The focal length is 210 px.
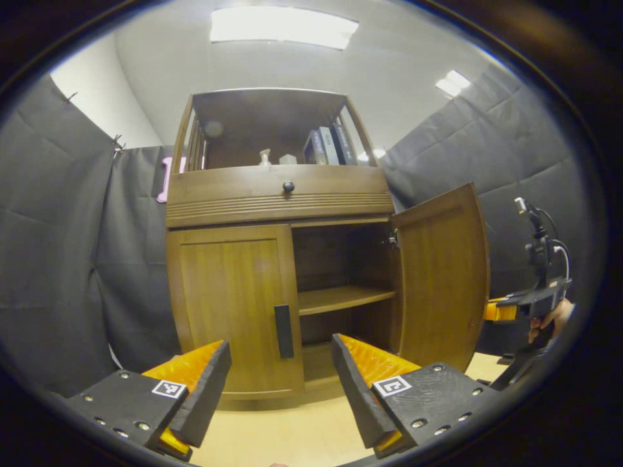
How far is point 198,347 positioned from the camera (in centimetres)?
36.1

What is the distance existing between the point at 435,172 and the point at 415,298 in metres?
1.022

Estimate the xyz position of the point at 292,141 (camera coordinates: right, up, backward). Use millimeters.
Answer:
(-83, 547, -982)

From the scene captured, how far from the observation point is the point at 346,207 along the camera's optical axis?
0.528 m

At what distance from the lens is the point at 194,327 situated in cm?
36.9

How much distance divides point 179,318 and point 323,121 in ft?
3.395

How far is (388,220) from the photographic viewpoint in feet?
1.863

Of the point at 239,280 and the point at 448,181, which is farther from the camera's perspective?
the point at 448,181

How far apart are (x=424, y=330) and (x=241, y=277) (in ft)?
1.582

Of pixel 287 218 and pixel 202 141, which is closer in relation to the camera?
pixel 287 218

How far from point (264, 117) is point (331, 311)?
1033 millimetres

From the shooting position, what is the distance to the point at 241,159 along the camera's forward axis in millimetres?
910

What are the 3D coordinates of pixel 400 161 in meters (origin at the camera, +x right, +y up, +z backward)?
(0.699, 0.615, -1.397)

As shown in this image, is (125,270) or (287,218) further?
(125,270)

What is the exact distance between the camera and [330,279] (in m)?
0.854

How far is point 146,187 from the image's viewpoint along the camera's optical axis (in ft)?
3.019

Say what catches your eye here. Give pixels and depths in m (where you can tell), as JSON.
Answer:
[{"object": "pale wooden table", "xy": [278, 435]}, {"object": "bare shelf", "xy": [343, 298], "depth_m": 0.561}, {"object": "dark knob", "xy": [288, 187], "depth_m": 0.480}]

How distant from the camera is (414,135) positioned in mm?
1221
